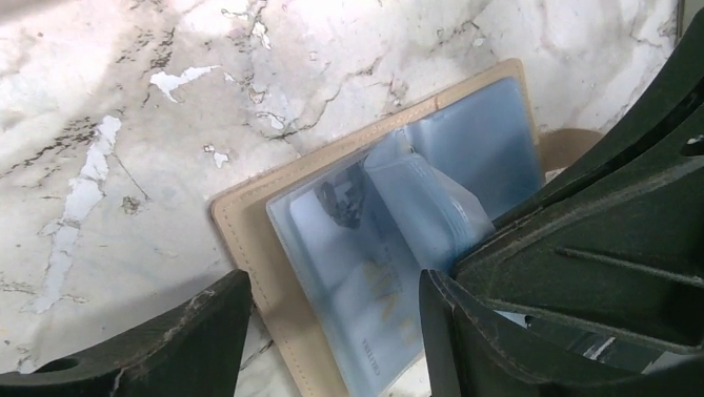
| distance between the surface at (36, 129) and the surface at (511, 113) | 18 cm. |
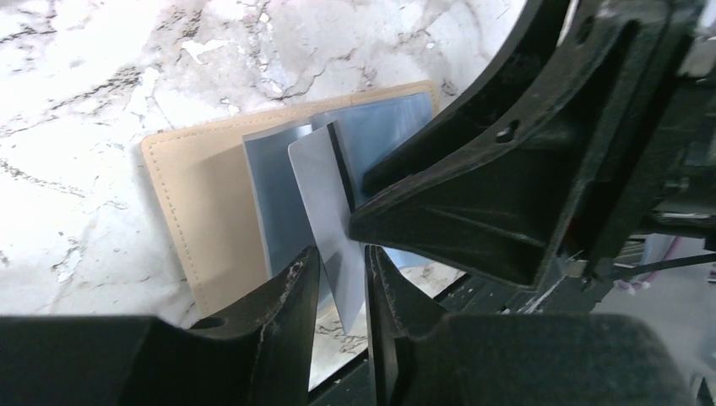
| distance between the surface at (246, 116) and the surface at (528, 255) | 13 cm. |
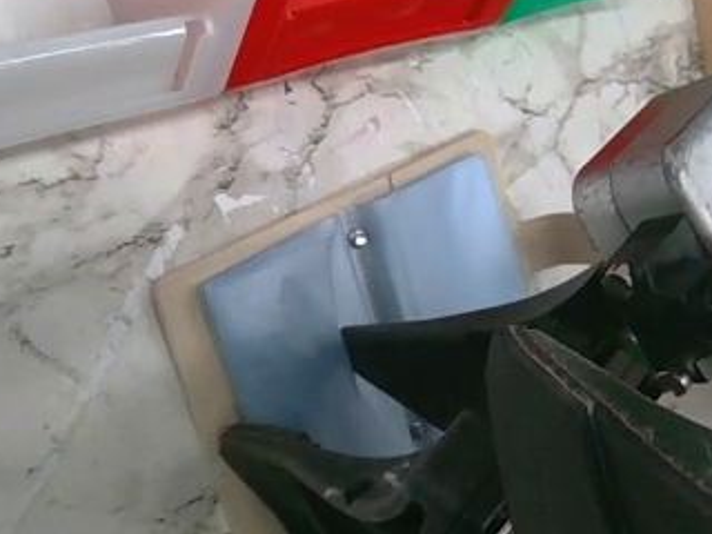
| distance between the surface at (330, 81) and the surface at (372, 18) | 4 cm. |
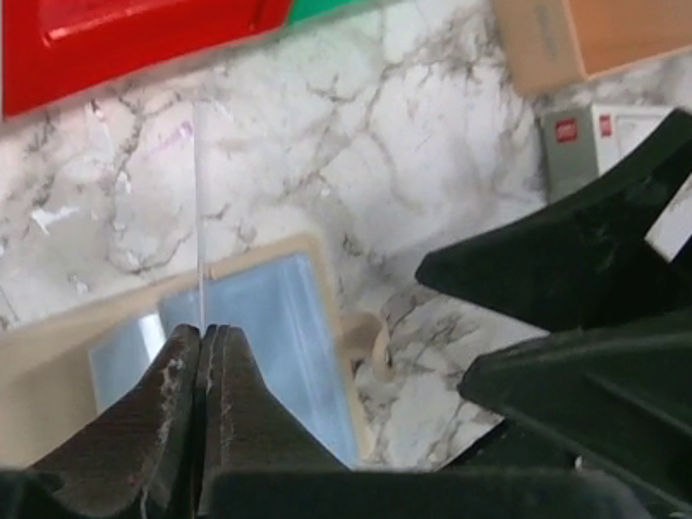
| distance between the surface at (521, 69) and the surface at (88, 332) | 30 cm. |
